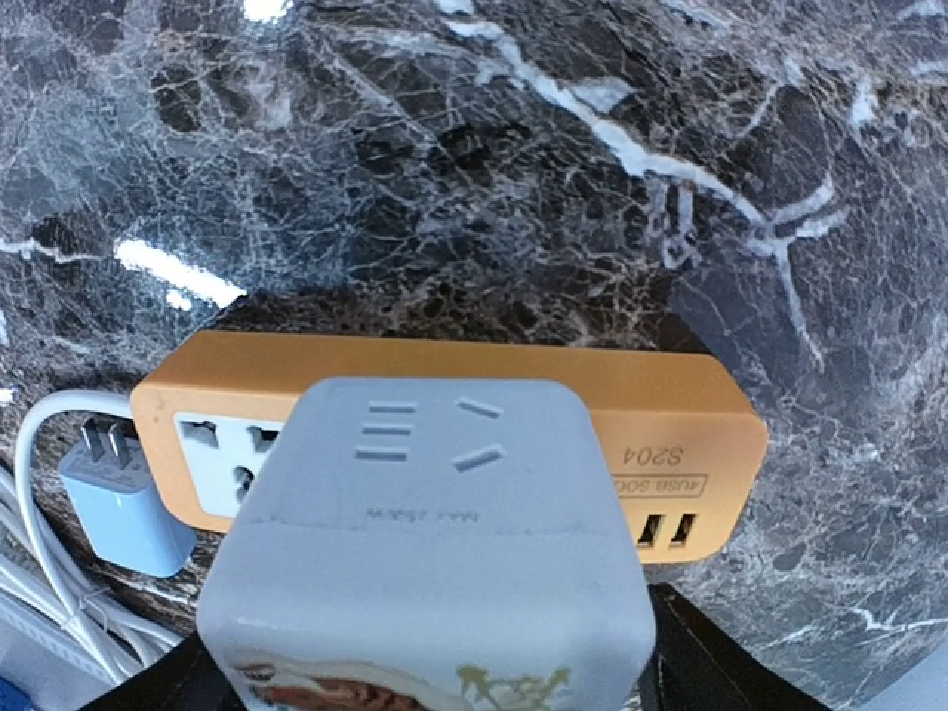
### Euclidean distance, fingertips → the white adapter block at <425, 551>? Report lengths in cm. Reply in plain English.
My estimate: 4.7 centimetres.

